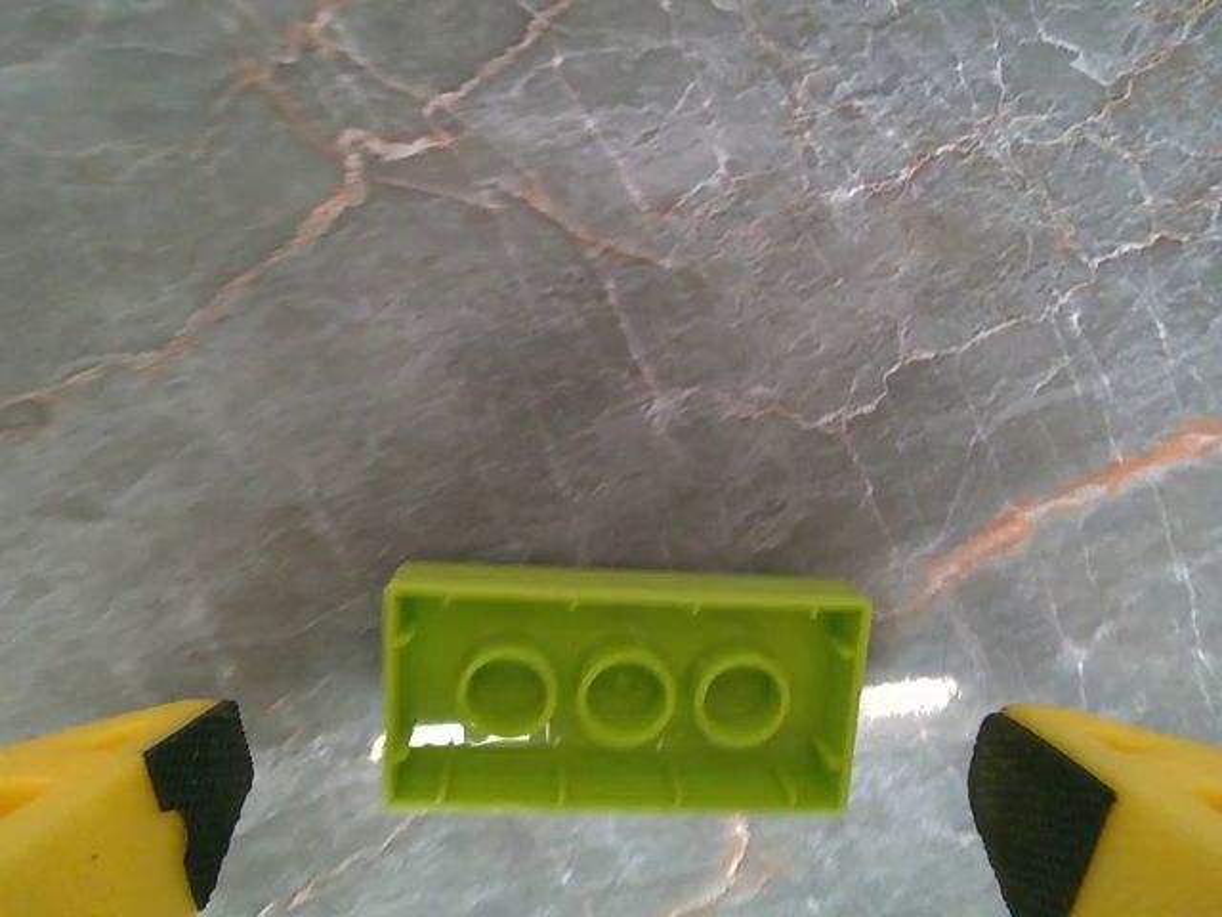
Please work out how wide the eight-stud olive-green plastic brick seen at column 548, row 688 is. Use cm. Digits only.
3
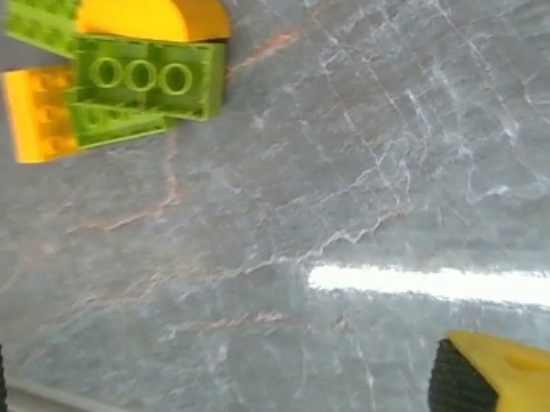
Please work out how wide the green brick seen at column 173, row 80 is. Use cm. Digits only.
3
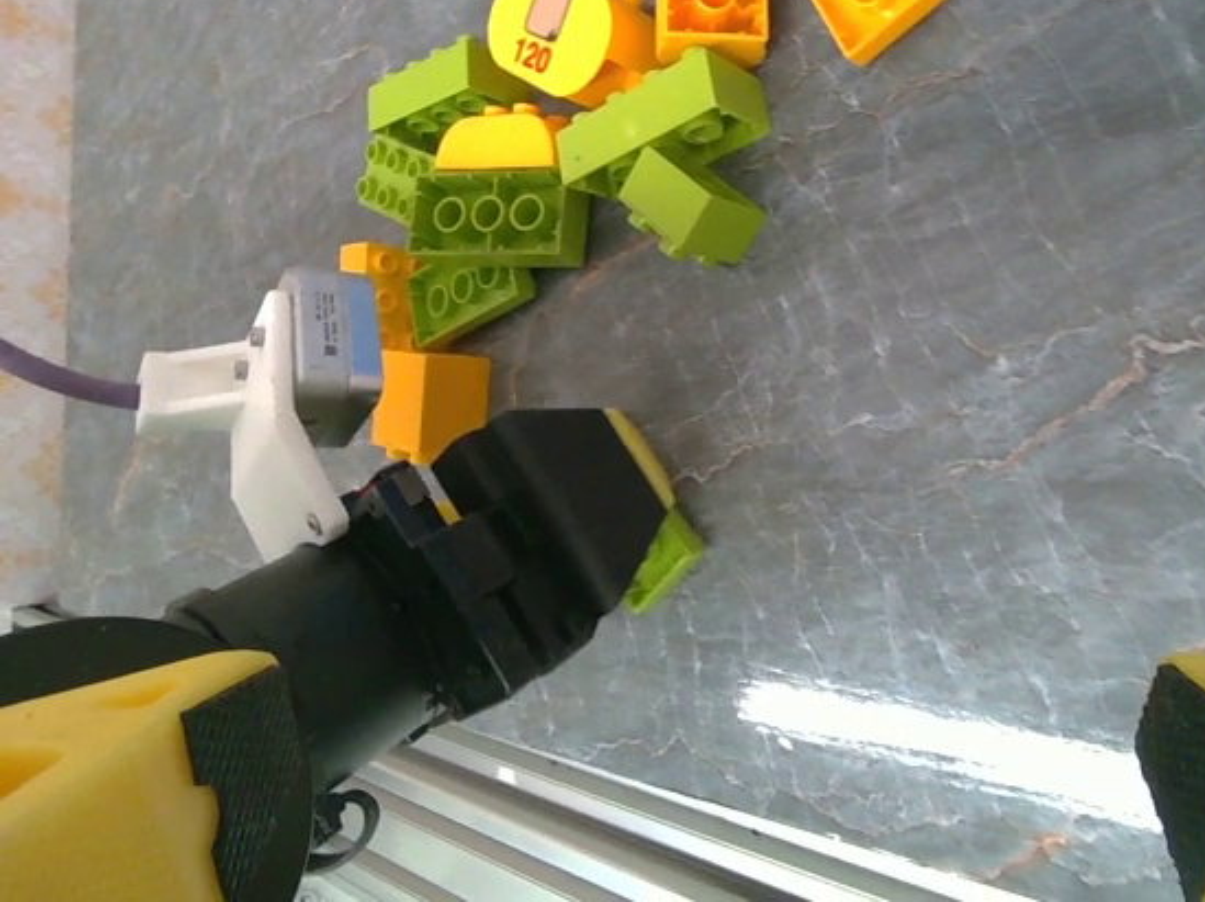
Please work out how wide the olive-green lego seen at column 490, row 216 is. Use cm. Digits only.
3
